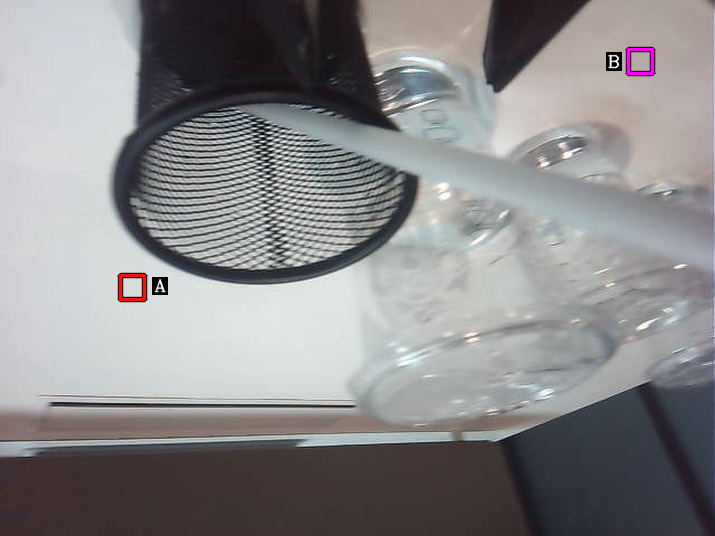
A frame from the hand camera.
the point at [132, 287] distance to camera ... 357 mm
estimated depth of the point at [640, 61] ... 256 mm
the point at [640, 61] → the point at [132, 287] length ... 336 mm
